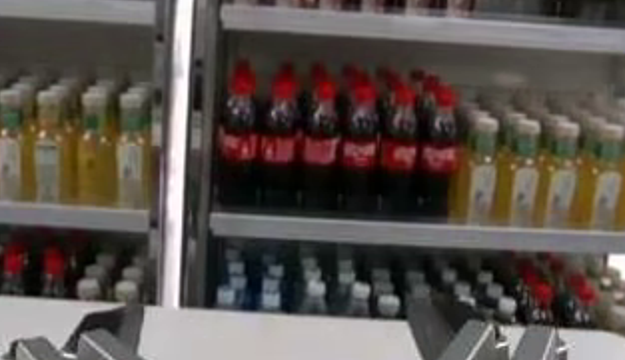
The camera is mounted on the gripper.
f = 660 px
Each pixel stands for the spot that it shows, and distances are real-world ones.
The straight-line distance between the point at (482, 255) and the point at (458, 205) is 1 foot.
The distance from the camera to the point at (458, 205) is 4 feet.
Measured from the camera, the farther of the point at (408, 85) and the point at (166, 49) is the point at (408, 85).
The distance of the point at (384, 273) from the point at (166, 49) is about 2 feet.
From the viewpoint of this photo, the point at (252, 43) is 5 feet away.
